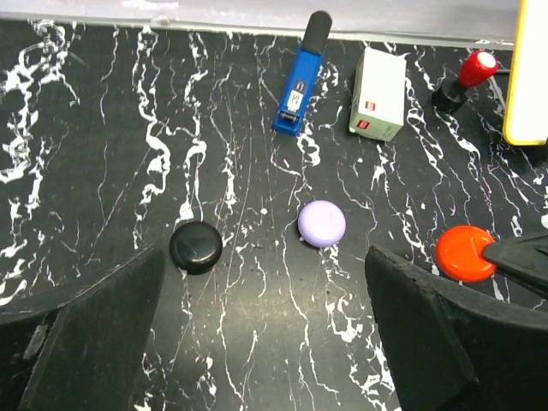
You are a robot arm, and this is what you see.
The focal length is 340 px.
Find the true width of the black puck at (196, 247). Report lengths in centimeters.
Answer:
4.9
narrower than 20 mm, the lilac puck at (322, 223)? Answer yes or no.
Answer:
no
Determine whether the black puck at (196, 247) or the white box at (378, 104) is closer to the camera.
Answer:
black puck
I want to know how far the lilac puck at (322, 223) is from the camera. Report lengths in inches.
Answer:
13.3
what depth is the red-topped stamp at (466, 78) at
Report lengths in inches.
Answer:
16.1
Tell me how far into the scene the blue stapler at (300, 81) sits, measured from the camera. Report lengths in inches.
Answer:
14.8
